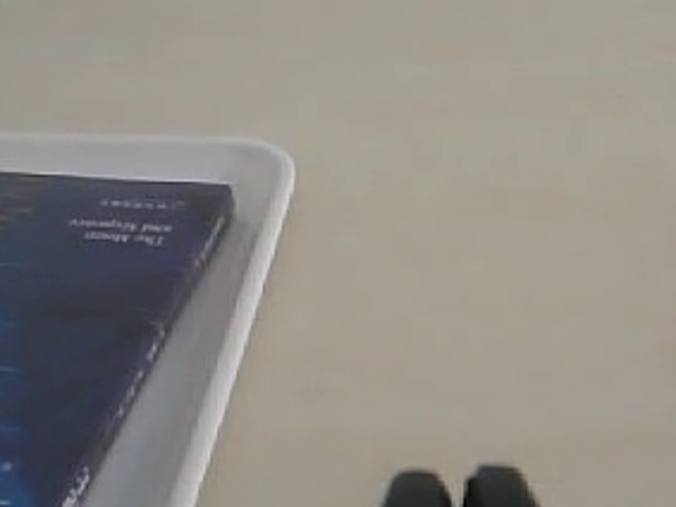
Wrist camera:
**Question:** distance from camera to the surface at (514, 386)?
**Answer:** 14.9 in

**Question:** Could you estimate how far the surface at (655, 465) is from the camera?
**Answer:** 13.6 in

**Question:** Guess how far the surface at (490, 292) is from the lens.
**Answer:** 16.5 in

